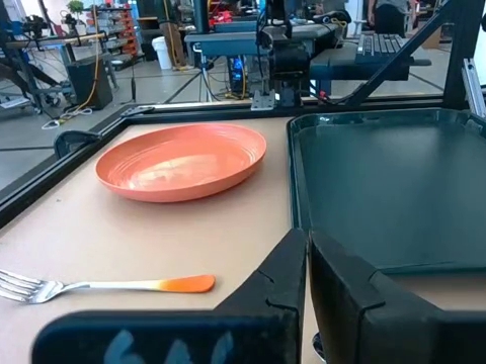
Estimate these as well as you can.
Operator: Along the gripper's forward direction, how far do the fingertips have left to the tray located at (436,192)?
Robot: 11.1 in more.
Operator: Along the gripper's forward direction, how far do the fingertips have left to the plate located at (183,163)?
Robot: 15.5 in more.
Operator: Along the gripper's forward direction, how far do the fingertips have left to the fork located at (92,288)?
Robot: 6.1 in more.
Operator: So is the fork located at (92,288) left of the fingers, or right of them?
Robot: Looks like left.
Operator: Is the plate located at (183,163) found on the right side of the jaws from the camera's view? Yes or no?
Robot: No
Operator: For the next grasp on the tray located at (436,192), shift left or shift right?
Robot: For the tray located at (436,192), it's right.
